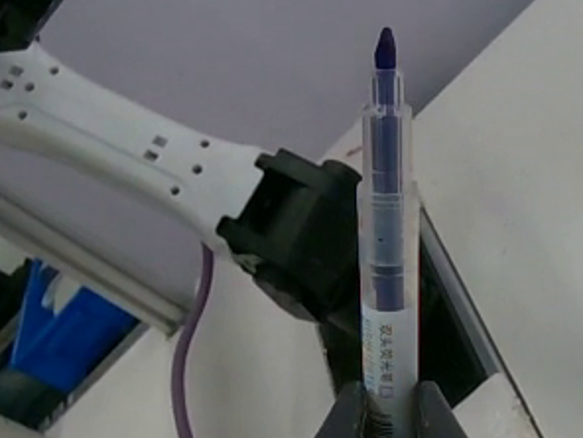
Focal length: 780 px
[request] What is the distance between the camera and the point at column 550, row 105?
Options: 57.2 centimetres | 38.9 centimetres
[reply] 57.2 centimetres
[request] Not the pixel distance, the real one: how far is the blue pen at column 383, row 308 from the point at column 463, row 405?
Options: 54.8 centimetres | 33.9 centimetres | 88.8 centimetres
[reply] 33.9 centimetres
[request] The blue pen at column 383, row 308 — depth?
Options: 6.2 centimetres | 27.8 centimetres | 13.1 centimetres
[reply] 13.1 centimetres
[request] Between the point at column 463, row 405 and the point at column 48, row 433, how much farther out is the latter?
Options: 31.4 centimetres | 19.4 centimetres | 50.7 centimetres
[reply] 50.7 centimetres
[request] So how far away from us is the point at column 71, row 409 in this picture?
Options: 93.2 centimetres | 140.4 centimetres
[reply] 93.2 centimetres
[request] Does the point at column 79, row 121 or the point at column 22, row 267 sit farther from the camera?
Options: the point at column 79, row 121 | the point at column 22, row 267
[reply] the point at column 22, row 267
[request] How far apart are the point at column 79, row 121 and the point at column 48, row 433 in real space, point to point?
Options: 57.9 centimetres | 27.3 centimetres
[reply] 57.9 centimetres
